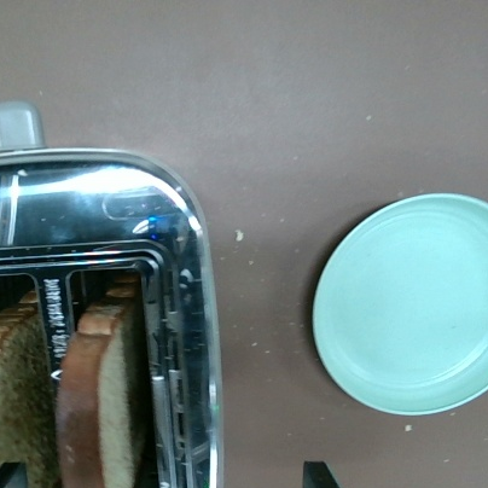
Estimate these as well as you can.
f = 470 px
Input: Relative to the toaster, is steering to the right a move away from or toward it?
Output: away from
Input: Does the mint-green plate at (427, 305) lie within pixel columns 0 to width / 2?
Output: no
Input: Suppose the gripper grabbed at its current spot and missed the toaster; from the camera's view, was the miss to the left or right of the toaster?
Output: right
